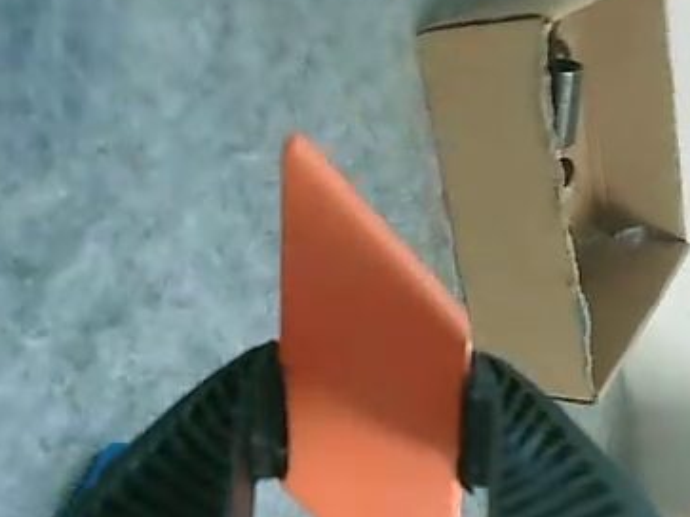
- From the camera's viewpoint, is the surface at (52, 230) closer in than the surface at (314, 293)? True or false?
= false
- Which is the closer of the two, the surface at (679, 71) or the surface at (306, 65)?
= surface at (306, 65)
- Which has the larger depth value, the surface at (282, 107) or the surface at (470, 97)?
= surface at (470, 97)
